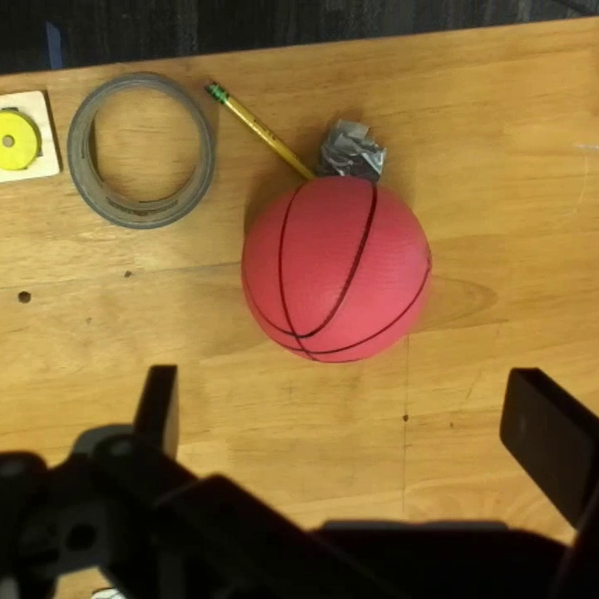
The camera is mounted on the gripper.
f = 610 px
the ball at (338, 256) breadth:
11.3 cm
